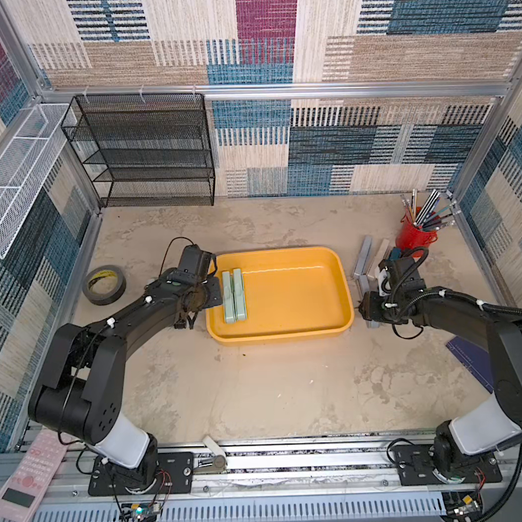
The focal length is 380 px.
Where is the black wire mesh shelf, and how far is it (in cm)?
(133, 149), 111.0 cm
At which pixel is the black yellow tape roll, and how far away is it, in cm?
(103, 286), 103.1 cm
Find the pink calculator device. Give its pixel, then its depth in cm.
(28, 484), 73.0 cm
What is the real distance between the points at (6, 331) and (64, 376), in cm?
46.9
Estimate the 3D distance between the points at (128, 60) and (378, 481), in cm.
107.7
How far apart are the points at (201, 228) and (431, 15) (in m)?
0.807
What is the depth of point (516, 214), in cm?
98.5
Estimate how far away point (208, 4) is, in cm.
81.0
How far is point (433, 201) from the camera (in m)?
1.028
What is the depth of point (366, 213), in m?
1.199
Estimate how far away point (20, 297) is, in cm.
88.2
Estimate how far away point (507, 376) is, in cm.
48.0
